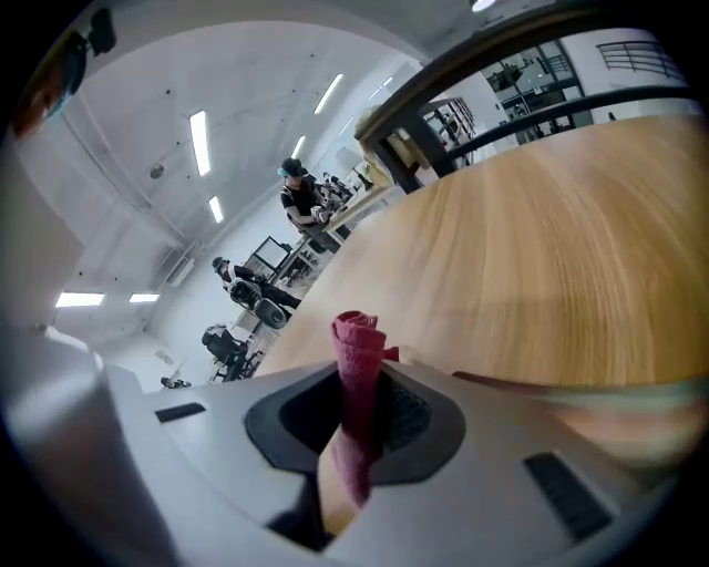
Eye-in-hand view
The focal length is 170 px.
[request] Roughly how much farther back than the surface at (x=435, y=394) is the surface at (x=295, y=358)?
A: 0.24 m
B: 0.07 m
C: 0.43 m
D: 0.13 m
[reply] A: 0.24 m
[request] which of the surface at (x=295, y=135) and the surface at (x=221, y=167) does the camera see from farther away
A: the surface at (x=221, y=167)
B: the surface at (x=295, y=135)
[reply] B: the surface at (x=295, y=135)
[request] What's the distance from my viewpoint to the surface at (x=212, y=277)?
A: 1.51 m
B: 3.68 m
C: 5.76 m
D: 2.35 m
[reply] B: 3.68 m
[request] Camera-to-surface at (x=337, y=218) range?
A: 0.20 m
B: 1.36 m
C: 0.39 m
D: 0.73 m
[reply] B: 1.36 m
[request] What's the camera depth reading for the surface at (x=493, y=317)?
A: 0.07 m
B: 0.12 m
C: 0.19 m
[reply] B: 0.12 m
